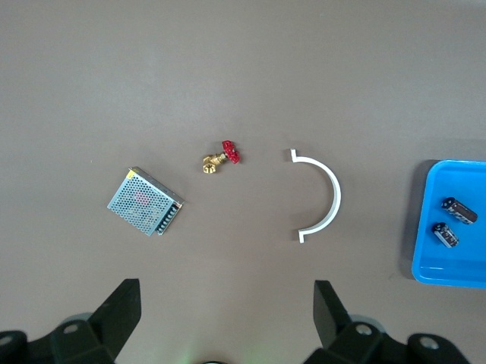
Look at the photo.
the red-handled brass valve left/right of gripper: left
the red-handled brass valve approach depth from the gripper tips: 44.0 cm
